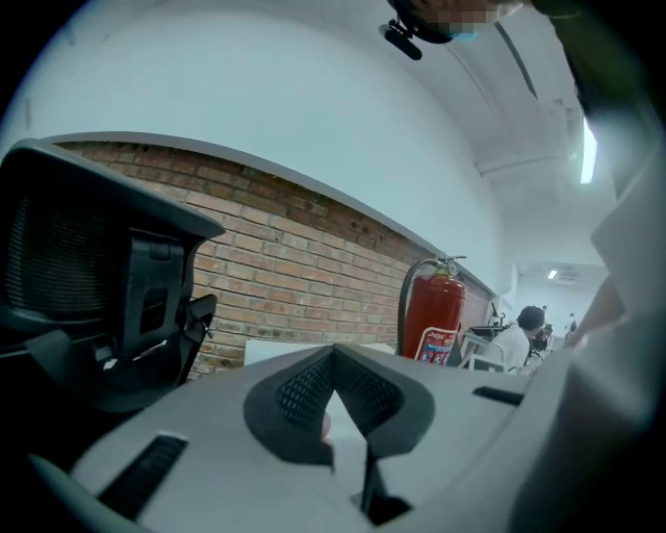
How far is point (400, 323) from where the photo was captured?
0.925 ft

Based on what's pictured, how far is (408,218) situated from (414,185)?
0.214m

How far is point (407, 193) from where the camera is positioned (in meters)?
0.742

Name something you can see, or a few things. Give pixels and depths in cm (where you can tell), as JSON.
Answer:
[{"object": "black office chair", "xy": [95, 282]}, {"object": "red fire extinguisher", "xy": [436, 313], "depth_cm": 28.5}]

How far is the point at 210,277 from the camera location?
1.714 feet

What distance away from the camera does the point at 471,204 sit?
1198 mm

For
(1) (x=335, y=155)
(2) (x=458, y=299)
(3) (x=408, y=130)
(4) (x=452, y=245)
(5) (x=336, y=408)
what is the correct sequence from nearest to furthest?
(2) (x=458, y=299) → (5) (x=336, y=408) → (1) (x=335, y=155) → (3) (x=408, y=130) → (4) (x=452, y=245)

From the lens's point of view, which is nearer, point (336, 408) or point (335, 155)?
point (336, 408)

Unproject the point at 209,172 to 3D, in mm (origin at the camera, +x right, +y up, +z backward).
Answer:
(-494, 389, -480)

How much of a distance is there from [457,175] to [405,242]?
0.907 m

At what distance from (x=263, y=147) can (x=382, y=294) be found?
906 mm

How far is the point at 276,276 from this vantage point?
2.085ft

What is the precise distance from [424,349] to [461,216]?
1.347m

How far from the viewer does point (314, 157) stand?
51.8 cm

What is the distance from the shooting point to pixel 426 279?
1.054ft

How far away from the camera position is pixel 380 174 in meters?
0.655

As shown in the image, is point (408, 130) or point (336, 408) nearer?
point (336, 408)

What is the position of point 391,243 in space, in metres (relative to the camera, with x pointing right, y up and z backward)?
(0.363, 0.151, -0.904)
